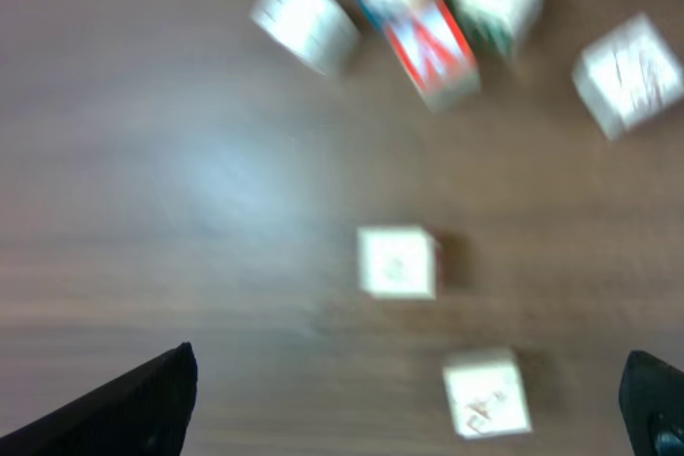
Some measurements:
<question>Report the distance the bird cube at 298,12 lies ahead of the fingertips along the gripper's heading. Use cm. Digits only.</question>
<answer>16.0</answer>
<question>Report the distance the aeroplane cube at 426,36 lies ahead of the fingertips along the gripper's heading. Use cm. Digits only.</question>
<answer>14.2</answer>
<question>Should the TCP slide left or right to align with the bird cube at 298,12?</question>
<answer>left</answer>
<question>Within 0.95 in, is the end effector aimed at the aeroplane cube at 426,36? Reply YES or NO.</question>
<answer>NO</answer>
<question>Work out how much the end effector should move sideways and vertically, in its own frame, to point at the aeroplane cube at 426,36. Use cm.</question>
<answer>0.7 to the right and 6.0 up</answer>
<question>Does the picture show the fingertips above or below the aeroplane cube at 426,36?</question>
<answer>below</answer>
